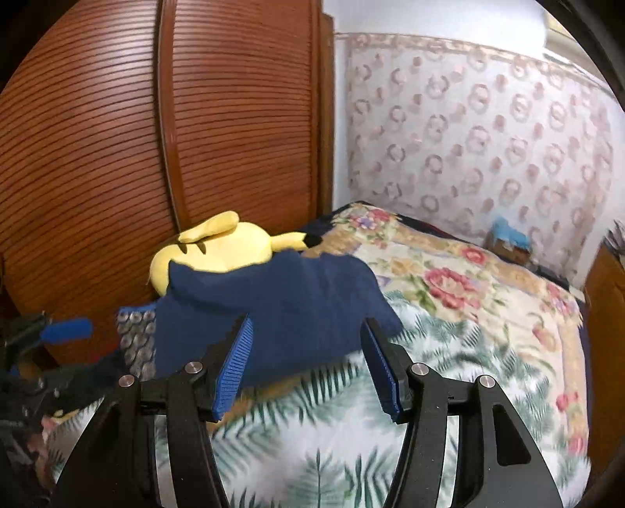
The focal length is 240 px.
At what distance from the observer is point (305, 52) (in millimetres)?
761

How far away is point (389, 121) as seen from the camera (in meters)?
1.570

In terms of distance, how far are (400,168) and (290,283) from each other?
5.882 feet

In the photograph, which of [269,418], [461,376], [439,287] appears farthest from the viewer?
[439,287]

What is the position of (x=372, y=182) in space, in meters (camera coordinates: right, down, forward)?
(0.567, -0.653, 1.914)

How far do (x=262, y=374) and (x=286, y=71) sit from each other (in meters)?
1.018

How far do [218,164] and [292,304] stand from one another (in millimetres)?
664

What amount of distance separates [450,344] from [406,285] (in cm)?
31.5

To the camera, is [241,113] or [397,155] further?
[397,155]

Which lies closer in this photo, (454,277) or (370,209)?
(454,277)

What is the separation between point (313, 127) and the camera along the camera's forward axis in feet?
3.264

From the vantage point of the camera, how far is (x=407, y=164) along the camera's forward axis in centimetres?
165.0

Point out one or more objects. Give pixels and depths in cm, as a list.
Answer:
- floral quilt [469,281]: 81.7 cm

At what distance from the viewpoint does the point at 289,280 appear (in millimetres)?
264

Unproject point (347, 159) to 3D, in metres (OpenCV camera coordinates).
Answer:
(0.365, -0.876, 1.969)

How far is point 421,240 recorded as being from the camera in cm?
107.8

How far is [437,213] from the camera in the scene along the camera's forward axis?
165.6 cm

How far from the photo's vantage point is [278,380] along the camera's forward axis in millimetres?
199
